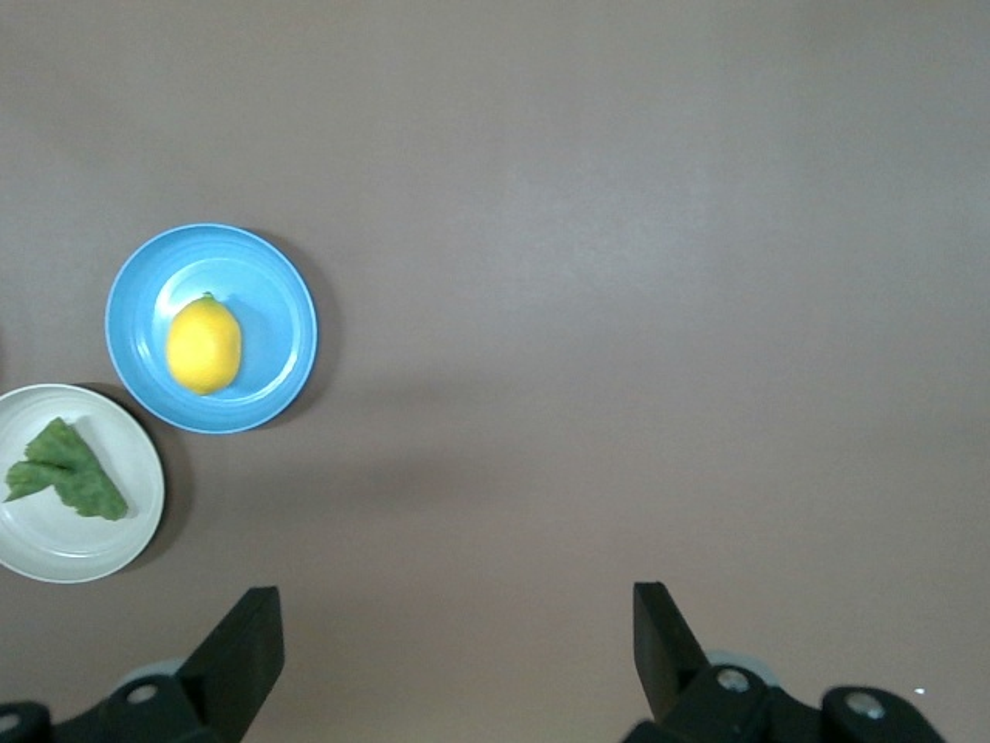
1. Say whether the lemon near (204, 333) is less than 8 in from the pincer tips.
nope
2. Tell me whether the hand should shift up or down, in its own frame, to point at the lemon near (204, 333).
up
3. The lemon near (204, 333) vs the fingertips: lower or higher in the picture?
higher
